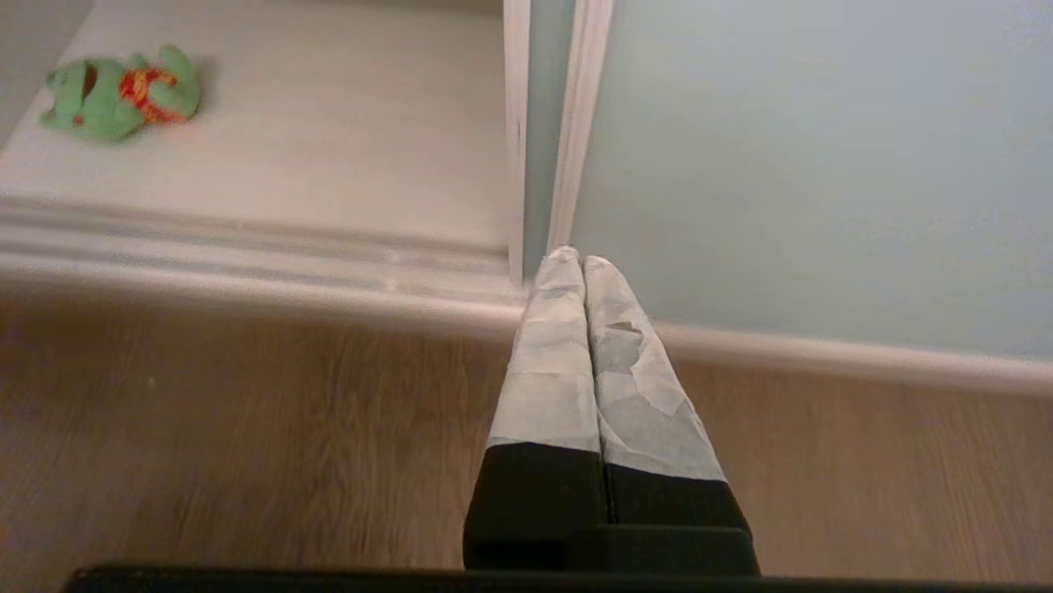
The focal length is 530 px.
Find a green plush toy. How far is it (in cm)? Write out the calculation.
Location: (111, 97)
Edges: (113, 60), (125, 135)
Size in pixels = √((125 − 113)² + (135 − 60)²) = 76 px
True size ≈ 9.6 cm
Distance from the camera = focal length × true size ÷ size in pixels = 530 × 9.6 ÷ 76 = 66.9 cm
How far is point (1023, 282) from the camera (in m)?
0.504
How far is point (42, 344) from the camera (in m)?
0.688
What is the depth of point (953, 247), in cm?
45.5
